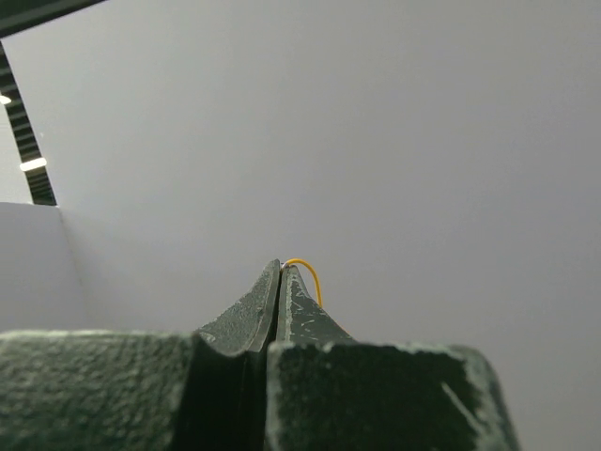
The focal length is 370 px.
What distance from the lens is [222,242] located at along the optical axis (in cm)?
66.2

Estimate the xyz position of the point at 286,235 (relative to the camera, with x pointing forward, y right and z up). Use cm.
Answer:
(64.8, -2.2, -1.3)

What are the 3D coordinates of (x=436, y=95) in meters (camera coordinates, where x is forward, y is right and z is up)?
(0.612, 0.230, 0.222)

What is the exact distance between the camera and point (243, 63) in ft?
2.123

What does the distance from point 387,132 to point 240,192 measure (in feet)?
0.898

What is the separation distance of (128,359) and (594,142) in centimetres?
76.0

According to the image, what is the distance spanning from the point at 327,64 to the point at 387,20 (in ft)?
0.406

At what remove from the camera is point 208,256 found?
666 millimetres

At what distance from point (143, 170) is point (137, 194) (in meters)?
0.046

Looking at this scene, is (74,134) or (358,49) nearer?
(358,49)

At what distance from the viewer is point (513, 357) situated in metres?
0.615

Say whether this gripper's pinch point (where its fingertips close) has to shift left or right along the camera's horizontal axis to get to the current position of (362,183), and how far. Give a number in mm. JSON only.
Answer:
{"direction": "right", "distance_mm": 114}

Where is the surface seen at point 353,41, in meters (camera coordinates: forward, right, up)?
(0.625, 0.093, 0.318)

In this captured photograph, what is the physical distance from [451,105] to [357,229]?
0.850ft

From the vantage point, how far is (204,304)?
669 mm

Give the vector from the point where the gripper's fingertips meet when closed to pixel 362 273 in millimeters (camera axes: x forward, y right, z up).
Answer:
(488, 115, -62)

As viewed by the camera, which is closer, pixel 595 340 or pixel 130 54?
pixel 595 340

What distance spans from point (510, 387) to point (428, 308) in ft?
0.622

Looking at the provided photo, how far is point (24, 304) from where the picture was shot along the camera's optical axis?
0.576 meters

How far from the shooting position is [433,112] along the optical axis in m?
0.614

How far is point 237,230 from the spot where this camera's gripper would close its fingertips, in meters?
0.519

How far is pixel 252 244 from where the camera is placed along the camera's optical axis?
0.656m

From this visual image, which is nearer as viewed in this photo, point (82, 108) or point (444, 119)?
point (444, 119)

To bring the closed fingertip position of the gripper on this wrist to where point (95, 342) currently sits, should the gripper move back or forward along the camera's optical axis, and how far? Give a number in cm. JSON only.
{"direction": "back", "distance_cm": 11.5}

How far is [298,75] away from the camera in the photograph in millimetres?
637
